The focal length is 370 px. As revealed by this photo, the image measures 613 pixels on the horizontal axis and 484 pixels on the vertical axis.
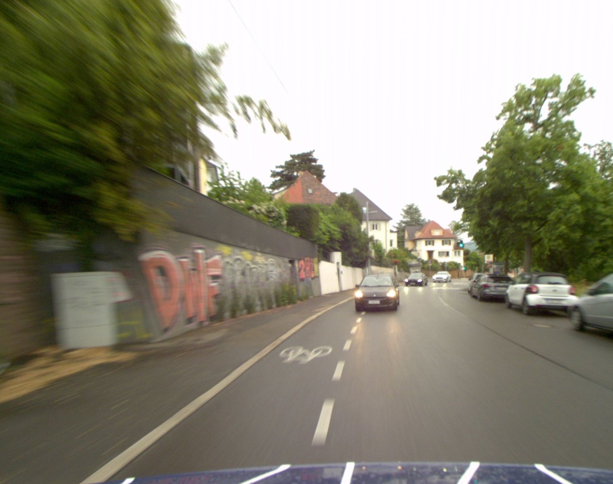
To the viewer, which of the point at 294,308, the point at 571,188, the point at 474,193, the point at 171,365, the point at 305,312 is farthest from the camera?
the point at 474,193

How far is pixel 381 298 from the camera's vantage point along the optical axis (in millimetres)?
14553

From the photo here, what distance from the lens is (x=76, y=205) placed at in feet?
25.4

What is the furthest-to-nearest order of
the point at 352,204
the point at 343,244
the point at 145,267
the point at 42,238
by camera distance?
the point at 352,204 > the point at 343,244 > the point at 145,267 > the point at 42,238

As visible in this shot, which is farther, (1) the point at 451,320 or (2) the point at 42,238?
(1) the point at 451,320

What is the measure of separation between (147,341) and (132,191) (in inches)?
120

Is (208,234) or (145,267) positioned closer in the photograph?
(145,267)

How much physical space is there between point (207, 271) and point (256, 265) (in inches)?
148

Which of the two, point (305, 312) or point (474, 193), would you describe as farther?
point (474, 193)

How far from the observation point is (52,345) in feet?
24.5

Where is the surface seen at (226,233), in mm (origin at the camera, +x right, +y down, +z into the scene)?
(-2429, -233, 12120)

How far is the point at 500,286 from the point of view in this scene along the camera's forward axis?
16736 millimetres

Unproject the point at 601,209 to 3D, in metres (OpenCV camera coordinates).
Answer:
(14.49, -1.66, 16.64)

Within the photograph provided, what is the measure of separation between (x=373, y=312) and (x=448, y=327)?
4596mm

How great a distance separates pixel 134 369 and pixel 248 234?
25.4 ft

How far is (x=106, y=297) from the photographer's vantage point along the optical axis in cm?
763

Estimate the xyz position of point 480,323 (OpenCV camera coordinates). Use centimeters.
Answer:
(516, 238, 1010)

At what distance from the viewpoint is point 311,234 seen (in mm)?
22201

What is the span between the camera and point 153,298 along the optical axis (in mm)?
8148

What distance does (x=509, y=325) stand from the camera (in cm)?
985

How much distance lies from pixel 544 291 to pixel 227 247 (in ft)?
34.8

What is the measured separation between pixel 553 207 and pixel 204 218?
19.5 meters

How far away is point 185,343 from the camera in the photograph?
8409 mm
